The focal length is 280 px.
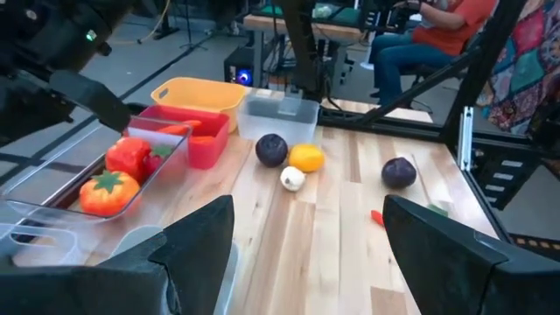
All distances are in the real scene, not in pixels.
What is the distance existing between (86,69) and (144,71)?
62.0cm

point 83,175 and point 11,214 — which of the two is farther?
point 83,175

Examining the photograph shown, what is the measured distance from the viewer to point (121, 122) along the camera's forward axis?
0.761ft

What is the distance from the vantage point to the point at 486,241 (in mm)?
68

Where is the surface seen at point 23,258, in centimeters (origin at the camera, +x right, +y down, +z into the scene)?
(-35.1, 13.3, 38.0)

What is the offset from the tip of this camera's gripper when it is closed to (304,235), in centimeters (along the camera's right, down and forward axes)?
(2.4, 10.2, 34.7)

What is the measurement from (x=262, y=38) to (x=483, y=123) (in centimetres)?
237.4

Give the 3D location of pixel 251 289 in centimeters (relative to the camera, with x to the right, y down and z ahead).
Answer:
(-4.2, 17.2, 37.7)

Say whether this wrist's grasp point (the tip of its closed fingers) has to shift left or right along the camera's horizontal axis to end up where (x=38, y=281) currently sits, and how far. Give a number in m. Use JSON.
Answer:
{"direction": "left", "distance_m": 0.041}

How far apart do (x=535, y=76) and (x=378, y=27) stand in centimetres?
160.9

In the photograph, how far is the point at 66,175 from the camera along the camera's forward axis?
17.74 inches

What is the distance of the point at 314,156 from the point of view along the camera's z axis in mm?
569

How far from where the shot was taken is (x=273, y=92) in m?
0.906

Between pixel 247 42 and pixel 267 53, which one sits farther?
pixel 247 42

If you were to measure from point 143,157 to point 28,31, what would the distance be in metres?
0.303

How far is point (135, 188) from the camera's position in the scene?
1.460ft

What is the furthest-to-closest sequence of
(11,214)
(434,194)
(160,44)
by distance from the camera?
(160,44), (434,194), (11,214)

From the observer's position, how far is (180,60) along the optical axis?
341.6 centimetres

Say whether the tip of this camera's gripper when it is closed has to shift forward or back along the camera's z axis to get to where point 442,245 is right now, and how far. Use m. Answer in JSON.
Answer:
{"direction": "back", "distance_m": 0.037}

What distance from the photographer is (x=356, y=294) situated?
0.381m

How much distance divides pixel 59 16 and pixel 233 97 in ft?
1.703

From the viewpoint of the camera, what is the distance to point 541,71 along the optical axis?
2356 mm

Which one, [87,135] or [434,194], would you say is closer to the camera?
[87,135]

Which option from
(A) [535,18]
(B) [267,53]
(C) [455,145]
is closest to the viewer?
(C) [455,145]

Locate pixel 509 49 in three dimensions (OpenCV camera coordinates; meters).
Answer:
(2.215, -1.085, 2.739)

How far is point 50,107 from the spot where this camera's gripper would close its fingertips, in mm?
246

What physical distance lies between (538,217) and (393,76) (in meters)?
1.288
